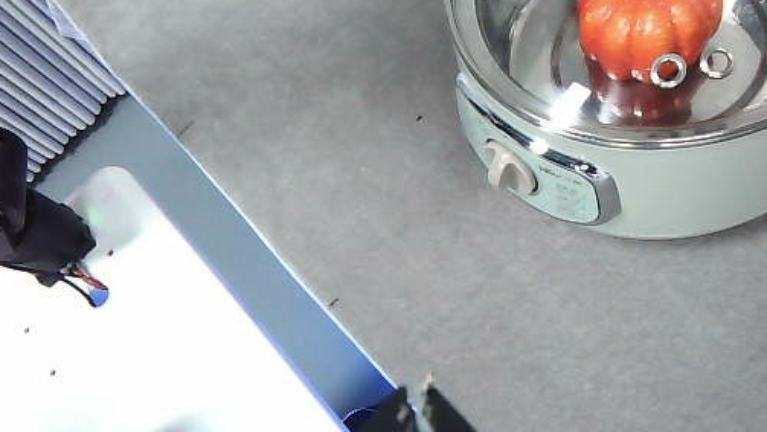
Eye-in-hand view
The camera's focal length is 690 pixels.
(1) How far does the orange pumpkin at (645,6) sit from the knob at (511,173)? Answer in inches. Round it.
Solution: Roughly 5 inches.
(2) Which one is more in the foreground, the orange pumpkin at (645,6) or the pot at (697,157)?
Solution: The pot.
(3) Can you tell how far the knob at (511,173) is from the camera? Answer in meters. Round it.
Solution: Roughly 0.39 meters.
